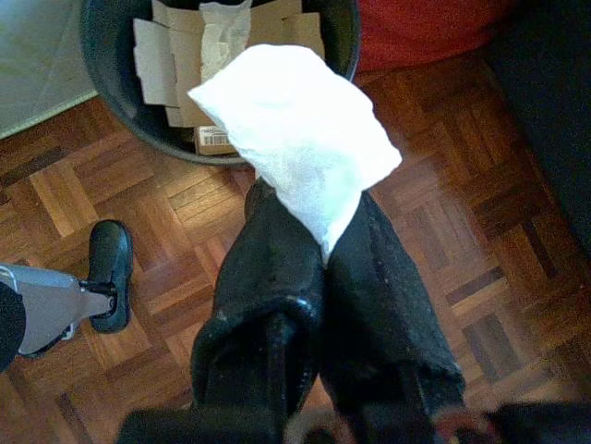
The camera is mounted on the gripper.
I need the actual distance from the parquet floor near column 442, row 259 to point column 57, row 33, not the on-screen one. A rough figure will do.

0.71 m

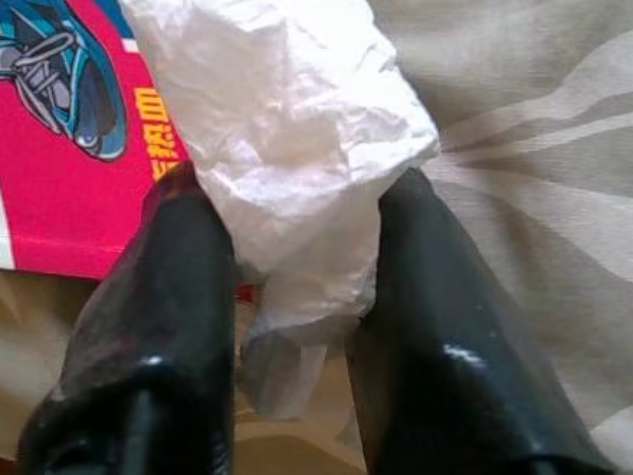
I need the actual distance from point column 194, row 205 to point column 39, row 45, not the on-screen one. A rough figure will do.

0.06 m

